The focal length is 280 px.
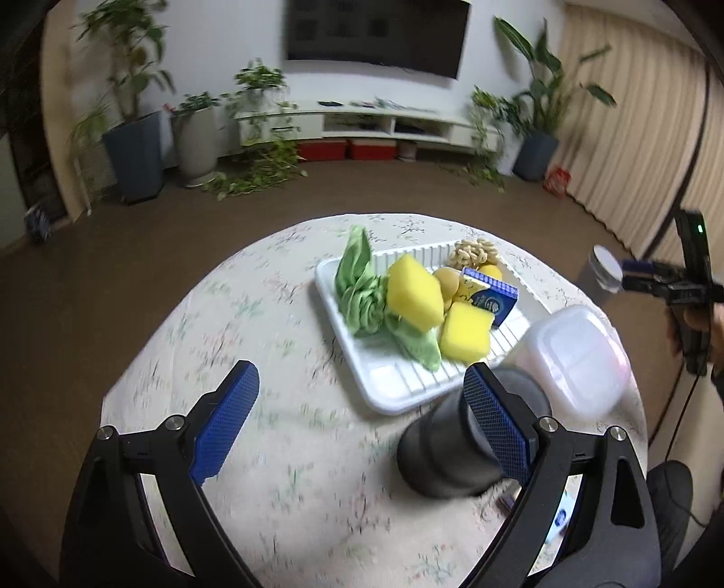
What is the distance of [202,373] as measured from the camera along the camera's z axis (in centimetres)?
23.9

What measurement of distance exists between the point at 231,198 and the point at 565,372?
5.192ft

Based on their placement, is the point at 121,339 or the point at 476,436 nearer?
the point at 476,436

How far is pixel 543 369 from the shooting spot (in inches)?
5.94

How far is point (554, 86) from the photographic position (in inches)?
58.95

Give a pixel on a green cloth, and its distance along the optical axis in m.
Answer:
(358,290), 0.277 m

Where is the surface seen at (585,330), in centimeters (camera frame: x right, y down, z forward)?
(18.2, 3.4, 17.0)

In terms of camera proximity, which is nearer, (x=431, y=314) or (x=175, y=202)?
(x=431, y=314)

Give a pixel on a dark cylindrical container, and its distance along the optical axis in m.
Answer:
(453, 448), 0.136 m

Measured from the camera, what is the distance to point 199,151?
4.203 ft

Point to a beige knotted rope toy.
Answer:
(473,253)

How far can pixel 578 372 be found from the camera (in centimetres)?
14.5

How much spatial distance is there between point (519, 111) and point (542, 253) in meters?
1.48

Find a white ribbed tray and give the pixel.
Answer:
(394,398)

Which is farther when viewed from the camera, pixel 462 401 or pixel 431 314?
pixel 431 314

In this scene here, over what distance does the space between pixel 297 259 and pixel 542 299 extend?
0.38 metres

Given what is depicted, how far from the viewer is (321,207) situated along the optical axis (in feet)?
4.44

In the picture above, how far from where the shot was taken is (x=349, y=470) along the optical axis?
0.20m

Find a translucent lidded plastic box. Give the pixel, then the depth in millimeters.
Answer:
[575,358], 153 millimeters

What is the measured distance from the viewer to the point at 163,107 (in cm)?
111.8

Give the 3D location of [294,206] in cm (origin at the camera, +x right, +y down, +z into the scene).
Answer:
(-32.7, -41.6, 134.1)

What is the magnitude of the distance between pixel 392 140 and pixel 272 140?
89.3 cm
